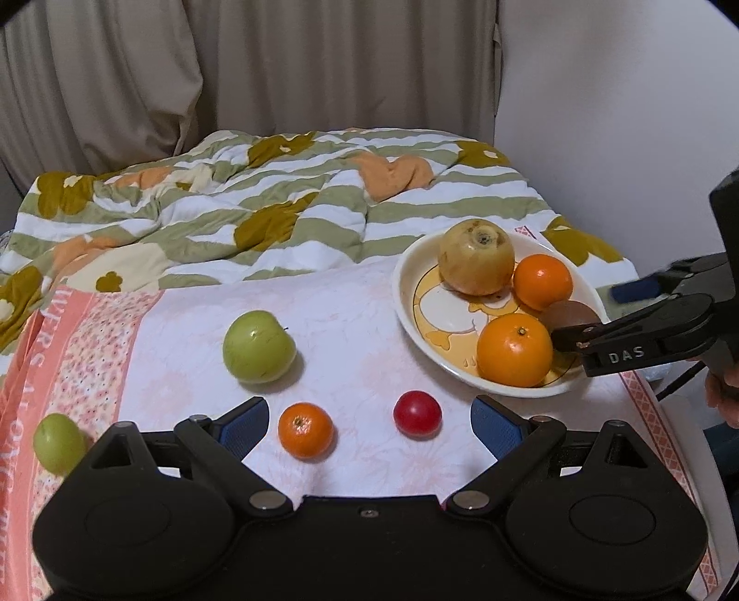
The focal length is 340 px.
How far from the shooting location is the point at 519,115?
3.203 ft

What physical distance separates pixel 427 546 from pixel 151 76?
135.8cm

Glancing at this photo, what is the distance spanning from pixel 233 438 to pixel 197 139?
4.421ft

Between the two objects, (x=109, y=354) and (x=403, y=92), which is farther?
(x=403, y=92)

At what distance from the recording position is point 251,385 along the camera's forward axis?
0.847 feet

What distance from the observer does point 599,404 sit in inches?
9.50

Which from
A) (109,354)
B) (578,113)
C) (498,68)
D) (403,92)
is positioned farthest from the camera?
(403,92)

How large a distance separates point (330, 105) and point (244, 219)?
752 millimetres

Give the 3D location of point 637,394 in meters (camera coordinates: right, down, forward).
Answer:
(0.241, 0.065, 0.239)

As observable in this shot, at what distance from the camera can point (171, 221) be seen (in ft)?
2.432

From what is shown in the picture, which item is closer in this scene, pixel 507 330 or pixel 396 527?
pixel 396 527

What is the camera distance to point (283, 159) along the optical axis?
3.075 feet

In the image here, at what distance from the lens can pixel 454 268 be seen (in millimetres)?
291

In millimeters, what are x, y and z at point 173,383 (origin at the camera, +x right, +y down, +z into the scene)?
(-168, 51, 257)

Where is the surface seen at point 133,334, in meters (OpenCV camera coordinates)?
(-0.240, 0.012, 0.290)

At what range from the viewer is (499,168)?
882 mm

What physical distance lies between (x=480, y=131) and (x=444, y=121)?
17.2 cm

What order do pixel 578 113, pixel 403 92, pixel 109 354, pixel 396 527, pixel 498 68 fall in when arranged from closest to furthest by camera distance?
pixel 396 527
pixel 109 354
pixel 578 113
pixel 498 68
pixel 403 92

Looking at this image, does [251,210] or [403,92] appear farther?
[403,92]

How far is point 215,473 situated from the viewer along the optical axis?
2.73 inches

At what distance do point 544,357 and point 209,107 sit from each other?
4.420 feet

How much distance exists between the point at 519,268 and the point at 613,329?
138mm

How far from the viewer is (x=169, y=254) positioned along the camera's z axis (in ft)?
2.058
